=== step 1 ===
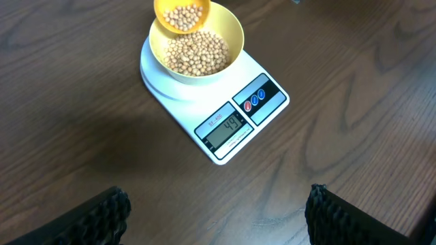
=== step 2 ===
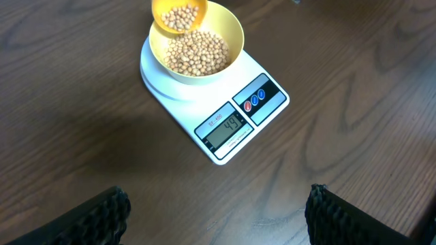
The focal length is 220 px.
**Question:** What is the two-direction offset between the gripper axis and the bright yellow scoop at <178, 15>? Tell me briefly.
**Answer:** About 5.6 centimetres to the left and 7.0 centimetres up.

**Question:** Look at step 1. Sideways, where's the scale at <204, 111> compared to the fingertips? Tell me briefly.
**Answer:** Just about 2.2 centimetres to the left.

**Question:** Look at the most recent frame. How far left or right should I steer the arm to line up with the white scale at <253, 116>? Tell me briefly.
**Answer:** It comes to 4.9 centimetres to the right.

